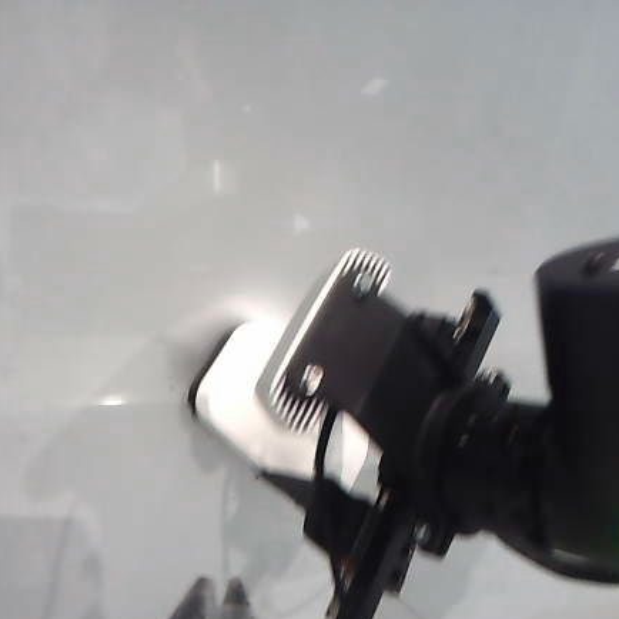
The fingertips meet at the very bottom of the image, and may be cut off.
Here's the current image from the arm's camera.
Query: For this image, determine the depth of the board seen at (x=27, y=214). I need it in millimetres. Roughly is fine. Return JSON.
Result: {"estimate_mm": 282}
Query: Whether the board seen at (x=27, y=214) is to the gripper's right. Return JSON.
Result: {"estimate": false}
